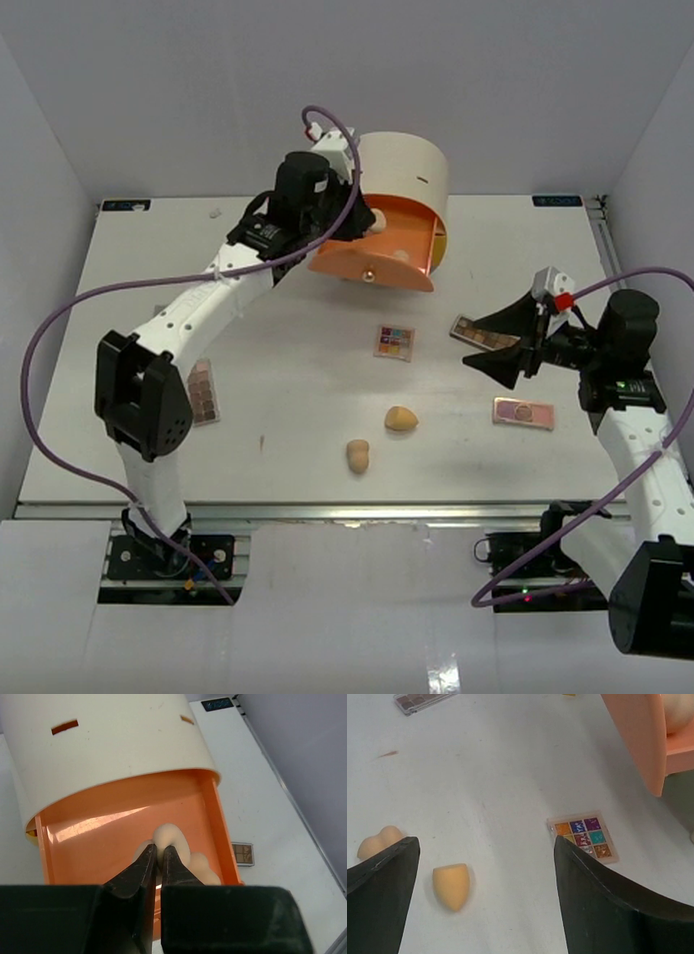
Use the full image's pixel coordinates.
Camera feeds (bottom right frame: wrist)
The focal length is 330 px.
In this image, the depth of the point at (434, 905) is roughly thirty-seven centimetres.
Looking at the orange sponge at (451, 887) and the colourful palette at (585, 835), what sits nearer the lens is the orange sponge.
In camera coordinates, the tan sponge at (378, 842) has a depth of thirty-seven centimetres.
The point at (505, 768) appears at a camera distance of forty-eight centimetres.
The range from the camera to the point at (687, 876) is thirty-nine centimetres.
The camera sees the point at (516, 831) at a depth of forty-two centimetres.
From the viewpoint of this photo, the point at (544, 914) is thirty-six centimetres away.
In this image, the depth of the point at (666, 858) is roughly forty centimetres.
